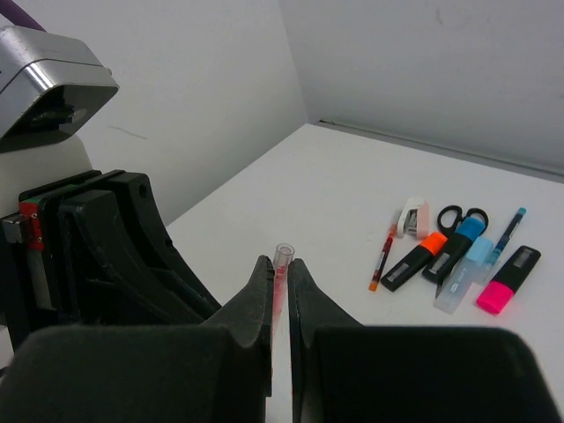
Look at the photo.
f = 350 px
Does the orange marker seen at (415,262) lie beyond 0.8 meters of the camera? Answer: No
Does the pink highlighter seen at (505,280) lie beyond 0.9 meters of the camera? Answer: No
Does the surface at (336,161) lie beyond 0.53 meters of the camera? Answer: Yes
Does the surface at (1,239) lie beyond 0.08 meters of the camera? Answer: Yes
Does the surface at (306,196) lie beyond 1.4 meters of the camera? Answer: No
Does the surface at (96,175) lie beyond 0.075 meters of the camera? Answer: Yes
